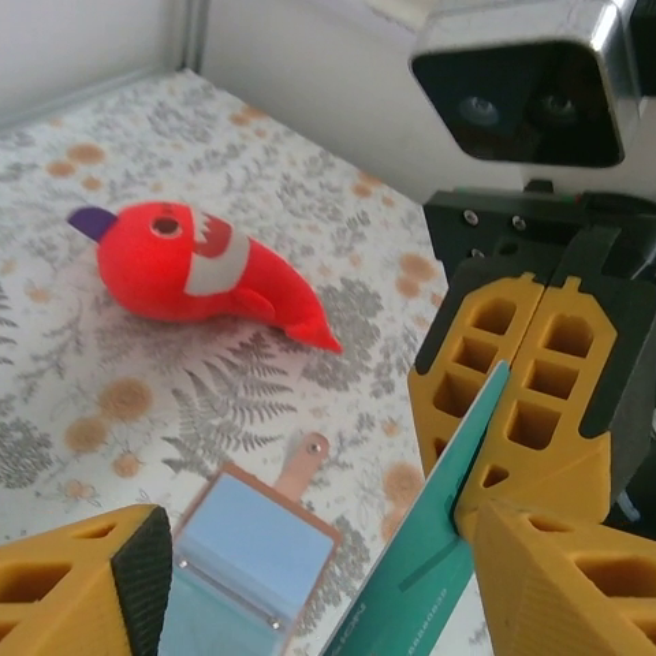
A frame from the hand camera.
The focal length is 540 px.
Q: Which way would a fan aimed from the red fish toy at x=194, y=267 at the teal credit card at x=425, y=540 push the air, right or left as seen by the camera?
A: Right
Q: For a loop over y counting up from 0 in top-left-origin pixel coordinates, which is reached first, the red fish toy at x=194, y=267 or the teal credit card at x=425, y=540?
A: The red fish toy
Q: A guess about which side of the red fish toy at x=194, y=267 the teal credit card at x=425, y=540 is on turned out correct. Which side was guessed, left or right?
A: Right
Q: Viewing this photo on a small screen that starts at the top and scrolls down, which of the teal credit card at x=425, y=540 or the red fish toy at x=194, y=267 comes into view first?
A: The red fish toy
